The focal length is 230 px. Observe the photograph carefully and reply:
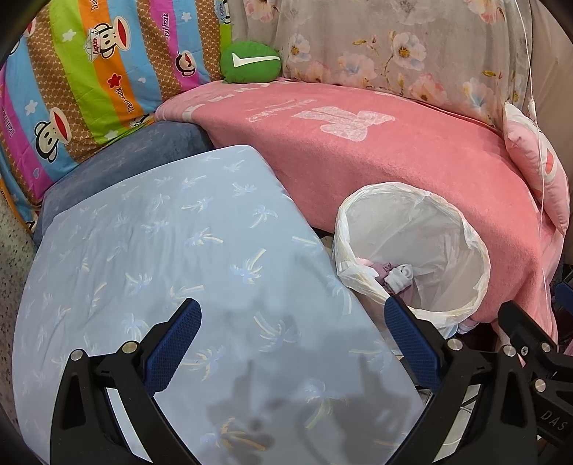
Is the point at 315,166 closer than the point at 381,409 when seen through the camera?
No

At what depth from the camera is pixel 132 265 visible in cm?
27.8

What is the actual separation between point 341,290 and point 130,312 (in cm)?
26.4

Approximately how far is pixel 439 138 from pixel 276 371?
0.635 m

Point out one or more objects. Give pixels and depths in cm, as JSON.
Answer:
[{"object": "light blue palm-print cover", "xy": [160, 269], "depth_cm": 27.4}]

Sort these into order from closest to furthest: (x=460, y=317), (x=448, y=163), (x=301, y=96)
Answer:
(x=460, y=317), (x=448, y=163), (x=301, y=96)

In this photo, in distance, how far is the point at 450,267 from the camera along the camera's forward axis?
1.056 ft

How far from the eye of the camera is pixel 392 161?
1.233ft

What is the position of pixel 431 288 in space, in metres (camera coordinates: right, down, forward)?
(0.291, 0.113, 0.375)

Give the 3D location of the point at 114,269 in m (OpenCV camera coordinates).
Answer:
(-0.269, 0.057, 0.272)

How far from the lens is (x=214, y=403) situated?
0.522 feet

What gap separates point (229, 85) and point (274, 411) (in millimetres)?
1305

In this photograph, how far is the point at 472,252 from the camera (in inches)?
10.47

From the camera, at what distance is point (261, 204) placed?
1.179ft

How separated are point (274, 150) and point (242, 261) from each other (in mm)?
349

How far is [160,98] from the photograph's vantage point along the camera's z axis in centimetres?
85.1

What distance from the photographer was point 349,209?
33.1 cm

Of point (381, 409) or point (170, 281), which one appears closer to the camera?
point (381, 409)
